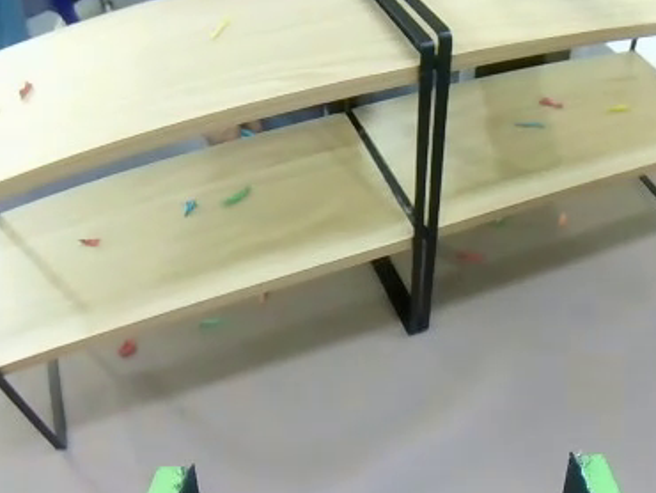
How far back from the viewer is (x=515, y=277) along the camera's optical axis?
2.418 feet

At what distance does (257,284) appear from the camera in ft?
1.82

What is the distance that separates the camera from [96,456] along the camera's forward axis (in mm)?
624

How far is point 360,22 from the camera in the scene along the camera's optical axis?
0.48m

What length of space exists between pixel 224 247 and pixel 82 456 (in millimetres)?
278

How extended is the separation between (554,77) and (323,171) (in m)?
0.32

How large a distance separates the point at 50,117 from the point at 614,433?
597mm

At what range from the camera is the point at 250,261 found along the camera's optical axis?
1.867 feet

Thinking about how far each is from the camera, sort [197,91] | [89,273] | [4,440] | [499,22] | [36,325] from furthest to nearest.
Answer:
[4,440] → [89,273] → [36,325] → [499,22] → [197,91]

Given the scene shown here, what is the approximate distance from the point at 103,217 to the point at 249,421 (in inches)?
10.02

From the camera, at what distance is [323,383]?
2.182ft

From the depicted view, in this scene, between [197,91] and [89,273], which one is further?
[89,273]

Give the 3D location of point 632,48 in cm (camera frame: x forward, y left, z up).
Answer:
(77.1, -40.1, 27.3)

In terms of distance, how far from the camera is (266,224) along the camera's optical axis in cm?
59.8

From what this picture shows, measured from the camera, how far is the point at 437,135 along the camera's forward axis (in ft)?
1.60

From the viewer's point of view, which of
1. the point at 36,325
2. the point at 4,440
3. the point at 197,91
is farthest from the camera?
the point at 4,440

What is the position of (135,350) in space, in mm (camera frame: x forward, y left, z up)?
(706, 220, -115)

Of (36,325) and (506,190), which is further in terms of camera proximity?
(506,190)

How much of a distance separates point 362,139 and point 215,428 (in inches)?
13.25

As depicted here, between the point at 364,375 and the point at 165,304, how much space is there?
234 mm

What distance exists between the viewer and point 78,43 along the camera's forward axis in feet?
1.63

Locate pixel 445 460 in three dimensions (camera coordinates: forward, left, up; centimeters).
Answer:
(60.0, -11.5, -20.9)

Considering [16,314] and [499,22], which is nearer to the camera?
[499,22]
